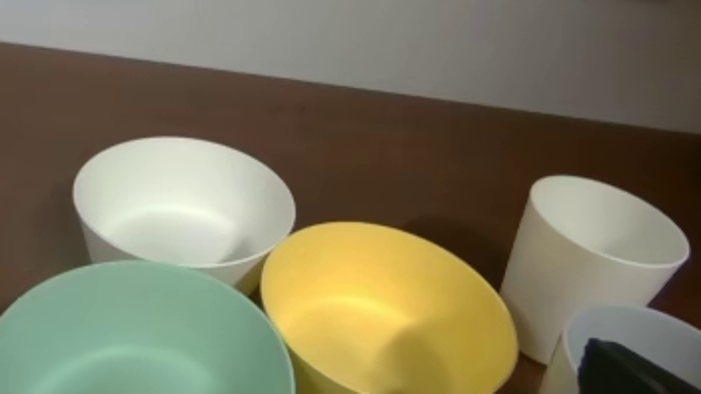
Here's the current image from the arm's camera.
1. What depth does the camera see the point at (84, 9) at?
21.5 inches
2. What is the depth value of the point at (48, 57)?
21.5 inches
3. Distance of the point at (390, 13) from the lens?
23.6 inches
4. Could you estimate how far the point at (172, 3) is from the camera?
22.0 inches
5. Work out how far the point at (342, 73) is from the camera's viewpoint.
24.6 inches
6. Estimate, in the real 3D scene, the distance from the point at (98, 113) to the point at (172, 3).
5.4 inches
